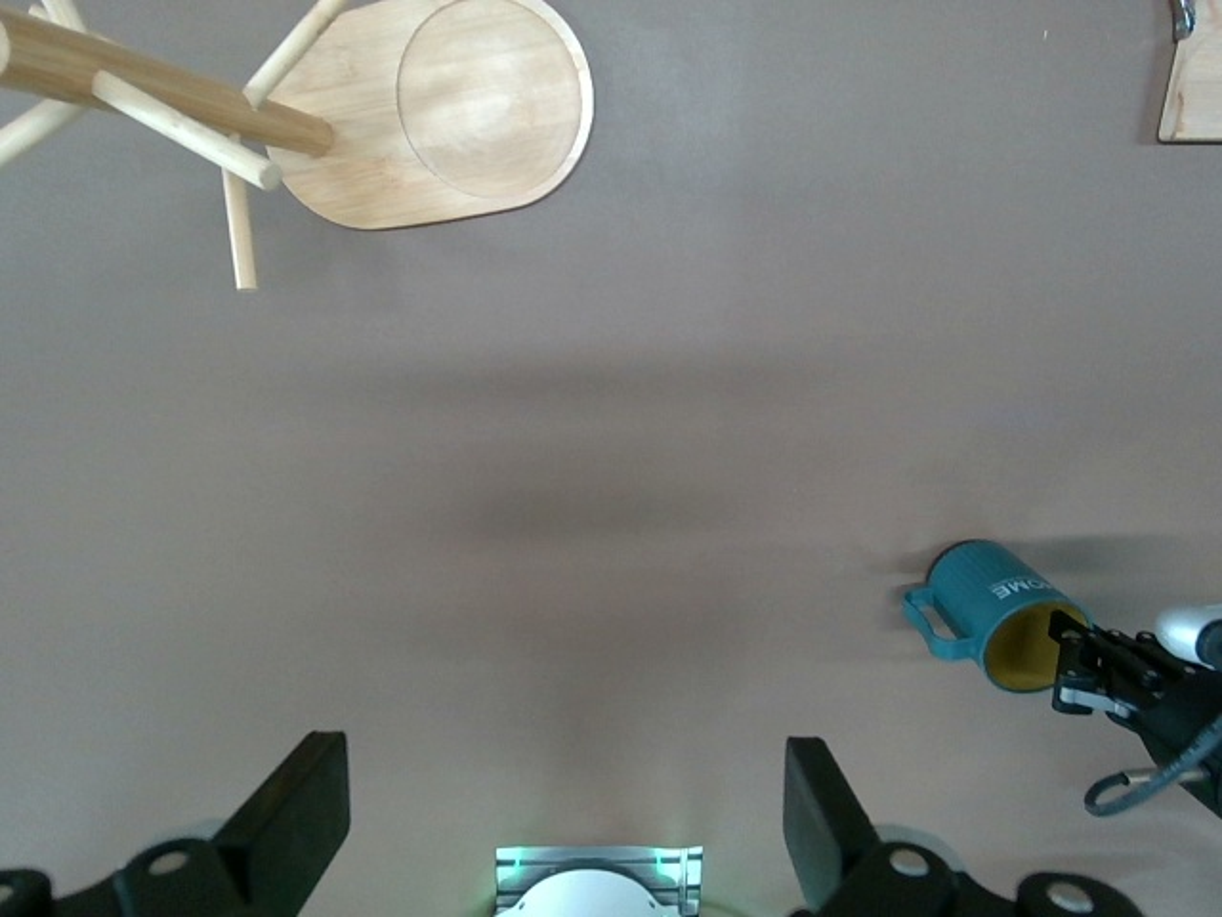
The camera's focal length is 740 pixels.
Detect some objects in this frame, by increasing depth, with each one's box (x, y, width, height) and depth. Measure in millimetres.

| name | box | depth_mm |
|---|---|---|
| wooden mug tree | [0, 0, 592, 288] | 463 |
| wooden board | [269, 0, 325, 229] | 463 |

